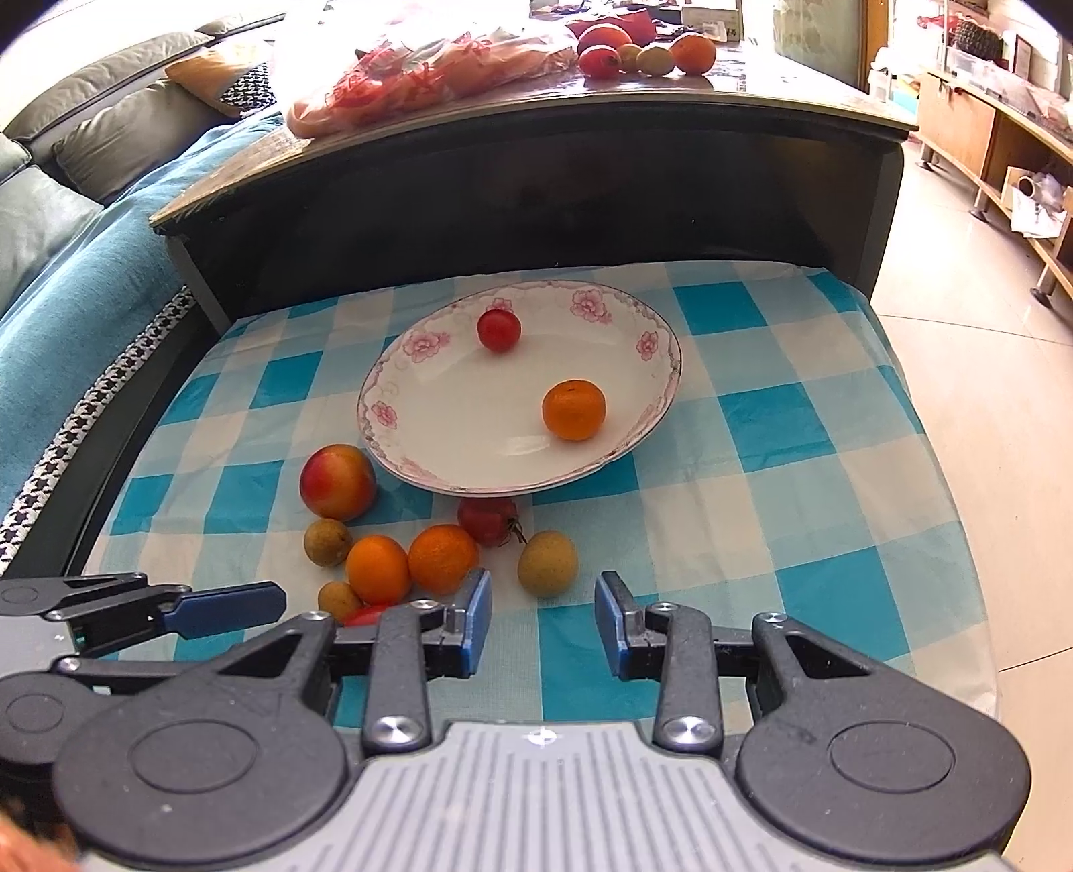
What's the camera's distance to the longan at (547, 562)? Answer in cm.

I'd say 21.3 cm.

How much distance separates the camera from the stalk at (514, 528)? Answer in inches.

That's 9.3 in.

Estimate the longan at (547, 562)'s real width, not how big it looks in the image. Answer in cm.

About 2.7 cm.

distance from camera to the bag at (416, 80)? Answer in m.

Approximately 0.268 m.

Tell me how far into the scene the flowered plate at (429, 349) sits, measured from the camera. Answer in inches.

I'd say 12.5 in.

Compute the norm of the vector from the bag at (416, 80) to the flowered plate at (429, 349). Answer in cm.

The distance is about 20.3 cm.

